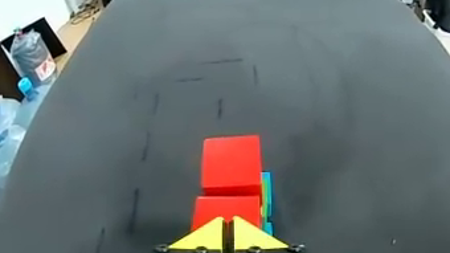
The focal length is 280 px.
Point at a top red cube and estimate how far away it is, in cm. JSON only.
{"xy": [230, 158], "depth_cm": 14.3}
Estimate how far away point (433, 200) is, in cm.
21.5
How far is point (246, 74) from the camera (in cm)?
36.9
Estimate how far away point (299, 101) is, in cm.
32.7
